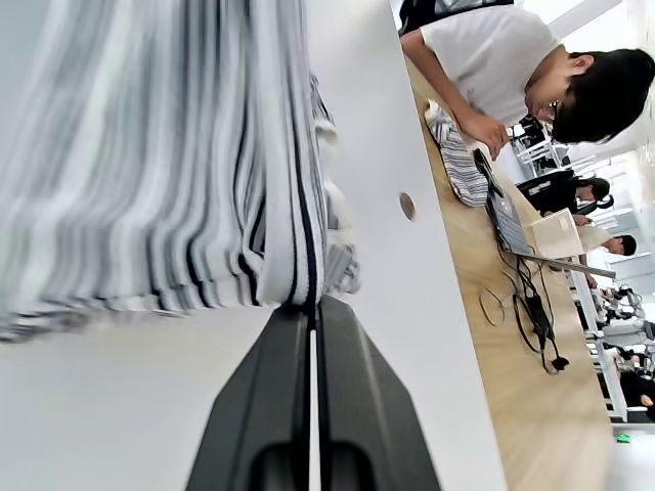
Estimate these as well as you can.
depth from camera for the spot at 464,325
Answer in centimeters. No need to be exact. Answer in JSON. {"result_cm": 47}
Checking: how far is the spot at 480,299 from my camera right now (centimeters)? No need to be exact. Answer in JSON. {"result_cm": 58}
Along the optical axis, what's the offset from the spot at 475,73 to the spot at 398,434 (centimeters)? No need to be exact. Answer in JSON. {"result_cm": -79}
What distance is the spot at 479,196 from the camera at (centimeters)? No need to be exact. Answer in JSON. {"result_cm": 74}
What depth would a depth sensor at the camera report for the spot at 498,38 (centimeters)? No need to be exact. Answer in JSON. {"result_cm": 81}
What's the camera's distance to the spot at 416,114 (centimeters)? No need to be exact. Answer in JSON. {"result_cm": 60}
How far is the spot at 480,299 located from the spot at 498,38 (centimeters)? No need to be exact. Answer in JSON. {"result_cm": 72}
